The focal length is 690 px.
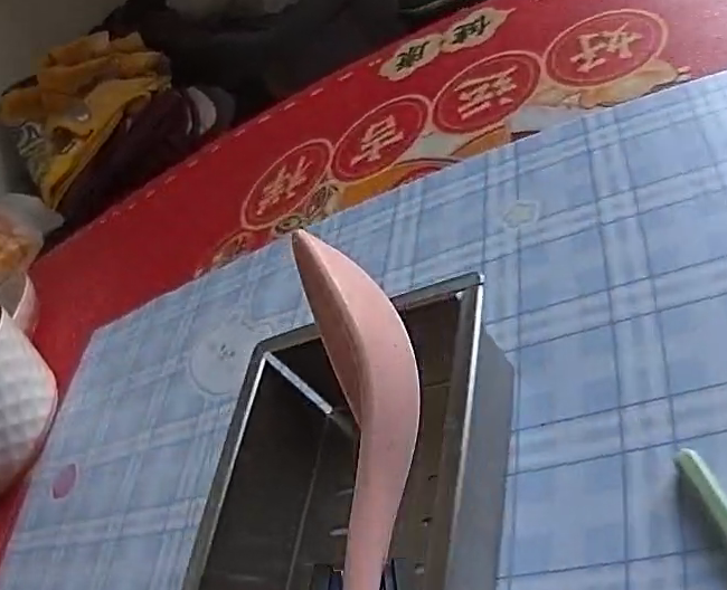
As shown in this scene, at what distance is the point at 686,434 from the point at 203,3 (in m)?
1.018

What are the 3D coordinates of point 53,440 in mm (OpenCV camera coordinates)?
(-209, 92, 425)

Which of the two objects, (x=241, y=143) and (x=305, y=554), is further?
(x=241, y=143)

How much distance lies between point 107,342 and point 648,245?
36.9 cm

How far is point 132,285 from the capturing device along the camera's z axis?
1.657 feet

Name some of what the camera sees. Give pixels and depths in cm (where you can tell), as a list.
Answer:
- long steel utensil tray [256, 488]: 23.1 cm
- pink spoon [362, 398]

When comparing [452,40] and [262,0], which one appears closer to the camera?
[452,40]

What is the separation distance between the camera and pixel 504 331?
0.250 m

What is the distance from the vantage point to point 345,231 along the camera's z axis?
0.364m

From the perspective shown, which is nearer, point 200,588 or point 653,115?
point 200,588

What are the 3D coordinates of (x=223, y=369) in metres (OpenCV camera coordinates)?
(-0.071, 0.037, 0.346)

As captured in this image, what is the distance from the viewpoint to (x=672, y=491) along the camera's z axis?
171 mm

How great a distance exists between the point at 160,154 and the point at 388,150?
493mm

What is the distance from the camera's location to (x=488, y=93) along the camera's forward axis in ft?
1.245

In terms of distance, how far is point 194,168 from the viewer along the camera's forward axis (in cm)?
59.6

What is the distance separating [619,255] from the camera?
24.1cm

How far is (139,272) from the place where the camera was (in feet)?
1.692

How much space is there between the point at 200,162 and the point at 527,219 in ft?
1.268
